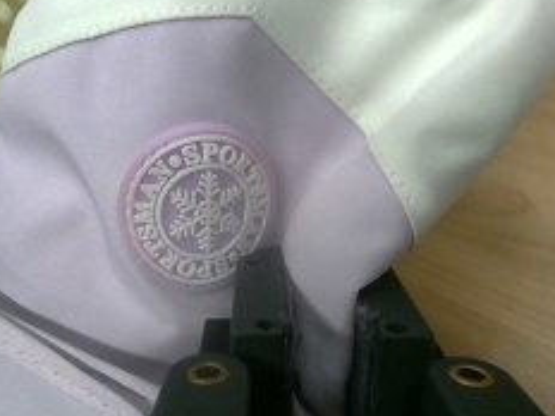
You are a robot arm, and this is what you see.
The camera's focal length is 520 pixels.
<question>What's the round snowflake badge near [197, 194]'s width?</question>
<answer>about 2.6 cm</answer>
